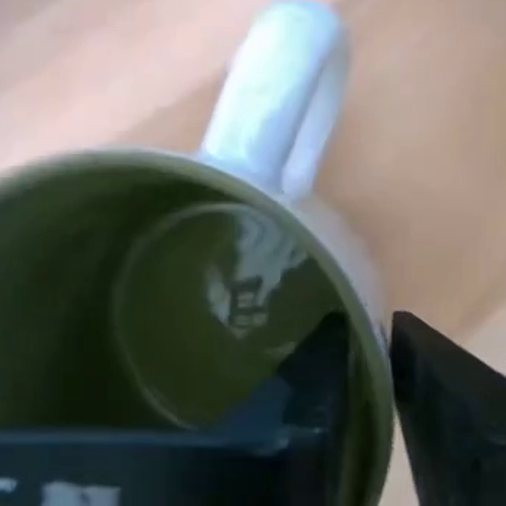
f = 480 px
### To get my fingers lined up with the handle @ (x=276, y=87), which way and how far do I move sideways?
left by 0.018 m

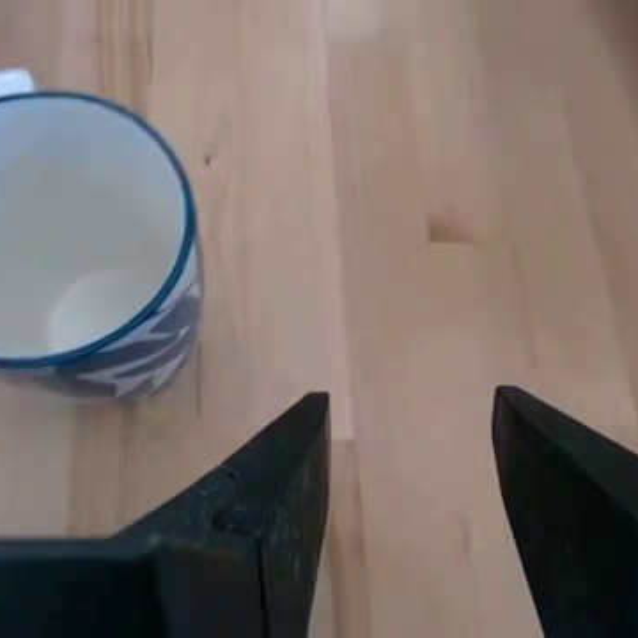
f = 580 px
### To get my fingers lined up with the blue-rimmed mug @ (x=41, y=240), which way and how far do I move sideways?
left by 0.132 m

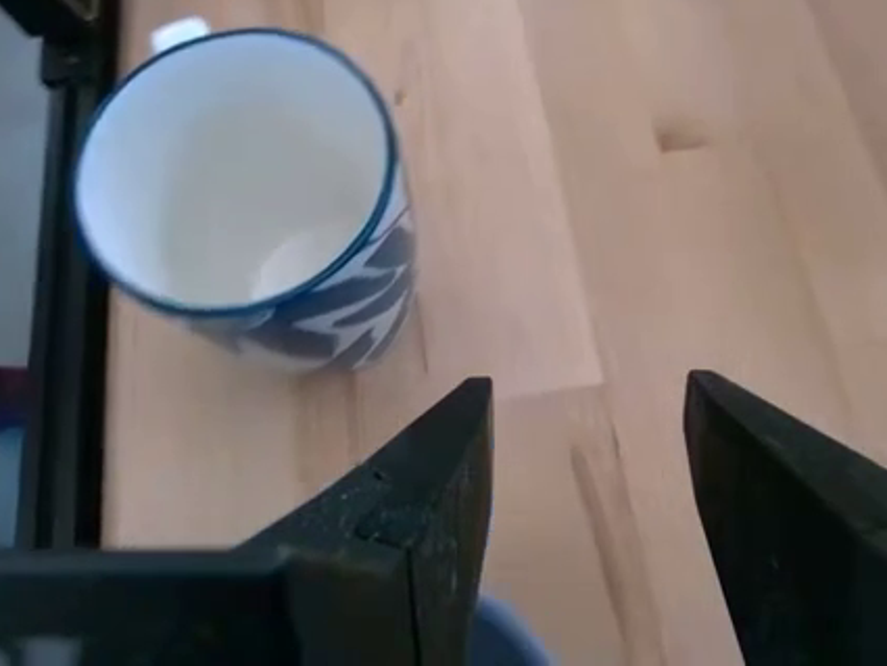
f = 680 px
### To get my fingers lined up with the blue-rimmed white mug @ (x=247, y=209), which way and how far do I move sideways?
left by 0.113 m

